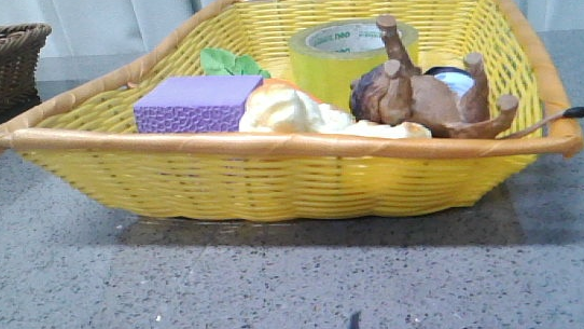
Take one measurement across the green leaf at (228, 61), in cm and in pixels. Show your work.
Real size ≈ 4.3 cm
Edge pixels: (201, 60), (259, 64)
Size in the image = √((259 − 201)² + (64 − 60)²) = 58 px
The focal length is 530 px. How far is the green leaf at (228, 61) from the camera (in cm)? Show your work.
Distance = focal length × real size / size in the image = 530 × 4.3 / 58 = 39.3 cm
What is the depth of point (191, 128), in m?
0.284
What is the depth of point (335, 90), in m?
0.425
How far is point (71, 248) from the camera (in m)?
0.304
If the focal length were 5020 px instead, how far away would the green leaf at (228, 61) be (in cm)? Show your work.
Distance = focal length × real size / size in the image = 5020 × 4.3 / 58 = 372.2 cm
